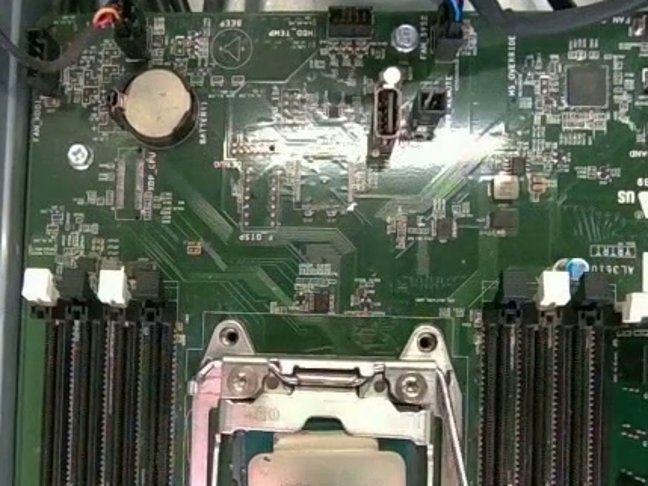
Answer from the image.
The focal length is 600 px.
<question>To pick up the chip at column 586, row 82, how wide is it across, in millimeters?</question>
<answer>Somewhere near 12 millimeters.</answer>
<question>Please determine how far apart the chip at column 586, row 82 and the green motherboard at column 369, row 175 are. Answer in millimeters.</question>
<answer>My estimate is 67 millimeters.</answer>
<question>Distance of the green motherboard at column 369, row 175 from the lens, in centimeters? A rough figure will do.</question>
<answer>17 centimeters from the camera.</answer>
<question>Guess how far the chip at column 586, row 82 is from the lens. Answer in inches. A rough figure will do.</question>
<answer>Roughly 7 inches from the viewpoint.</answer>
